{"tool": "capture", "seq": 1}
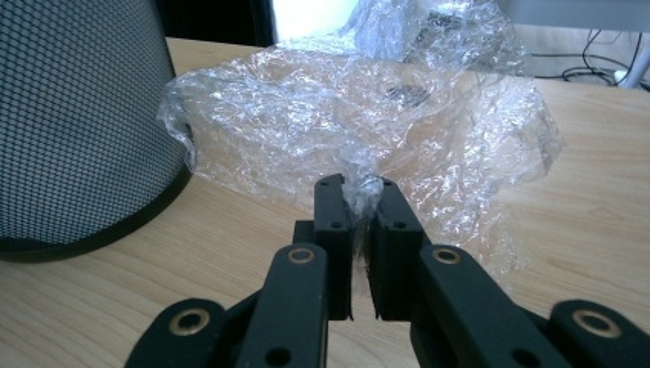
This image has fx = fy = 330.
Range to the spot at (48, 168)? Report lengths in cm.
20.4
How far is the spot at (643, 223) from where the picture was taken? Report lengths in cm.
23.1
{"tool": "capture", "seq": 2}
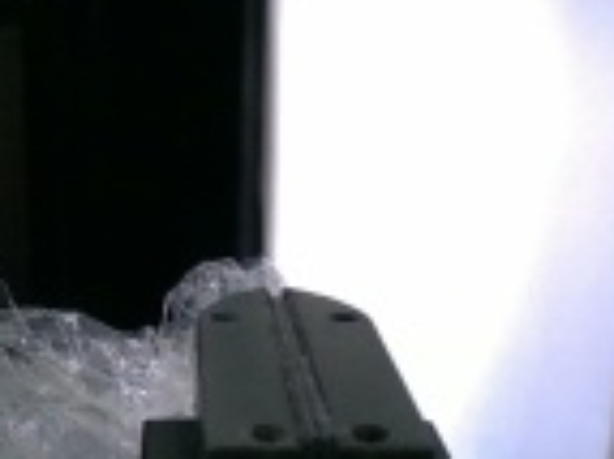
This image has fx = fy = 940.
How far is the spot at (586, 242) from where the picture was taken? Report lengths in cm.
168.5
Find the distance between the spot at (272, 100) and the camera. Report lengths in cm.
175.8
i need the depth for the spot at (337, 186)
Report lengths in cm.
183.3
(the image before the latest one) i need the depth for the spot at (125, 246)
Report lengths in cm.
24.8
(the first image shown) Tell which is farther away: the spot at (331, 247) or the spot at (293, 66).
spot at (293, 66)
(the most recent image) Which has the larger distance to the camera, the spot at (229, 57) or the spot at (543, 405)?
spot at (543, 405)
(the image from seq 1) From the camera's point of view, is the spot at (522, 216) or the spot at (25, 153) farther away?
spot at (522, 216)
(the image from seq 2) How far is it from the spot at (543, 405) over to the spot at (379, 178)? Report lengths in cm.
51.9
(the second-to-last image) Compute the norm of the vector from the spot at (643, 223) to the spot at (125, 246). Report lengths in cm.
37.2
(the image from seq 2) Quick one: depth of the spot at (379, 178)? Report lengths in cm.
179.6
